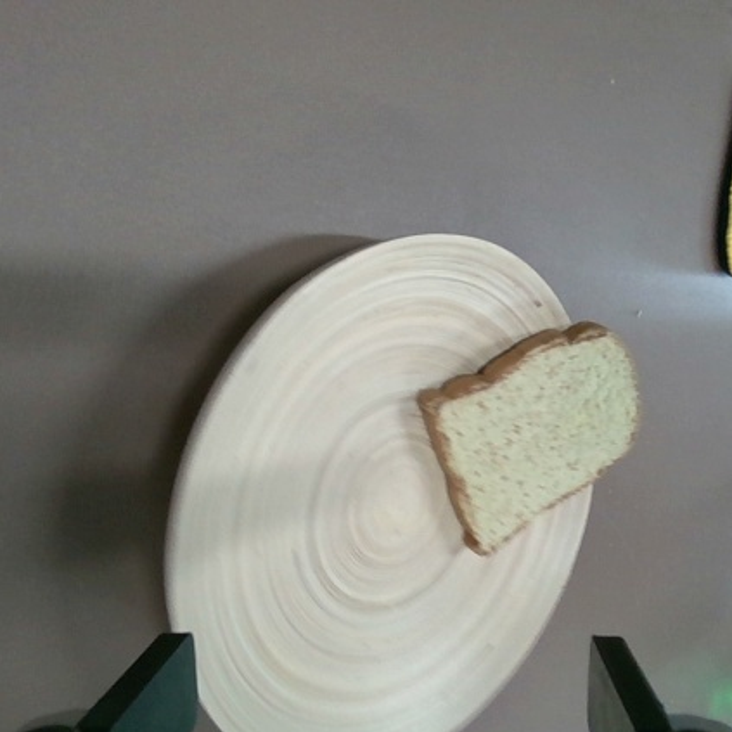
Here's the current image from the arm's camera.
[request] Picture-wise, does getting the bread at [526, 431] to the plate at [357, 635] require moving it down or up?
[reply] down
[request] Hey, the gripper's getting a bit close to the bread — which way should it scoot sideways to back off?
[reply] left
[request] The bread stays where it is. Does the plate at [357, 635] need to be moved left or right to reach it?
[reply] right
